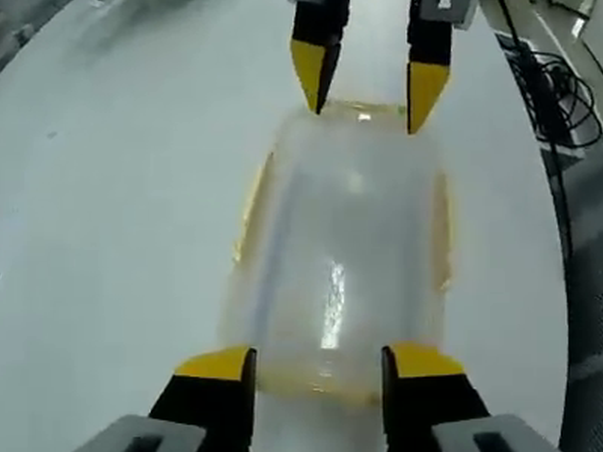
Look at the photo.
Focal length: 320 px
<question>Say the depth of pixel column 195, row 306. Answer in cm. No need to be exact. Answer in JSON.</question>
<answer>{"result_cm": 23}</answer>
<question>Say the depth of the white table seen at column 88, row 211. Answer in cm. No need to be exact. Answer in JSON.</question>
<answer>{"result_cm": 28}</answer>
<question>Say the depth of pixel column 261, row 154. Answer in cm. No need to be exact. Answer in JSON.</question>
<answer>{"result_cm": 28}</answer>
<question>Say the depth of pixel column 377, row 276. Answer in cm. No need to be exact. Answer in JSON.</question>
<answer>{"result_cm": 23}</answer>
<question>Say the depth of pixel column 195, row 92. Answer in cm. No need to be exact. Answer in JSON.</question>
<answer>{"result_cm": 33}</answer>
<question>Say the depth of pixel column 451, row 186. Answer in cm. No need to be exact. Answer in JSON.</question>
<answer>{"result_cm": 25}</answer>
